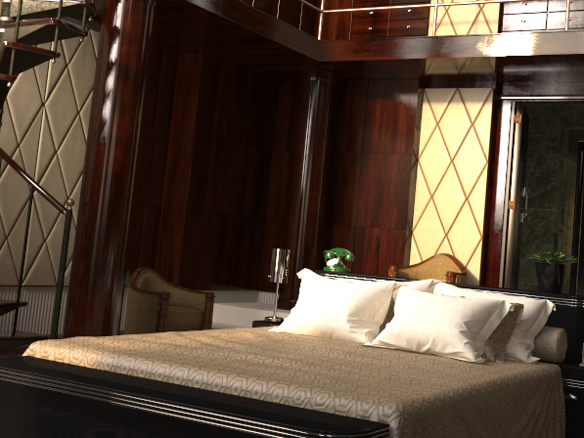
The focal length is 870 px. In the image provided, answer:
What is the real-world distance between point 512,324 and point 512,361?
6.7 inches

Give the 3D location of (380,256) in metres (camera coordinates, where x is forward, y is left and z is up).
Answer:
(6.93, -0.70, -0.30)

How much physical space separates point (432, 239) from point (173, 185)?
205cm

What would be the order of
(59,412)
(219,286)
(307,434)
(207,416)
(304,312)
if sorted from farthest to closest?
(219,286), (304,312), (59,412), (207,416), (307,434)

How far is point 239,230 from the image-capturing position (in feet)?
23.7

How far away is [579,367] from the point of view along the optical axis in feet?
12.3

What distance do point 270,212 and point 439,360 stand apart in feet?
14.2

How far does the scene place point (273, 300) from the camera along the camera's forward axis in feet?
24.5

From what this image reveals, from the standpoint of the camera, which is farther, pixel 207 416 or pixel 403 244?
pixel 403 244

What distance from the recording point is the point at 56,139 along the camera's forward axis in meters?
5.89

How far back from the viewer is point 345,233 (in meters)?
7.11

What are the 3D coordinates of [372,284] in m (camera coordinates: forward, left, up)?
(3.87, -0.36, -0.29)

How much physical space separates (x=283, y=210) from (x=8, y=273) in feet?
8.20

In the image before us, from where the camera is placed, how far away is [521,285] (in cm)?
799

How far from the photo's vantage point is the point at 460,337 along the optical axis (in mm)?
3479

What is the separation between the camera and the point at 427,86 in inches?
274

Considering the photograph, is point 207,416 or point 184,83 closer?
point 207,416

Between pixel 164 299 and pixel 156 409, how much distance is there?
3175 mm

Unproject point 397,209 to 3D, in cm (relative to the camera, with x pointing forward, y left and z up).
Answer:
(687, -84, 7)

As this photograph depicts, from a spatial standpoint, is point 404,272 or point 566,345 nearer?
point 566,345

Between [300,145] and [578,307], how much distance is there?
3.40 meters

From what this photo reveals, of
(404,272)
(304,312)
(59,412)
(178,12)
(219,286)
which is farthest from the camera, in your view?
(219,286)

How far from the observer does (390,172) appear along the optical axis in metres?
6.93
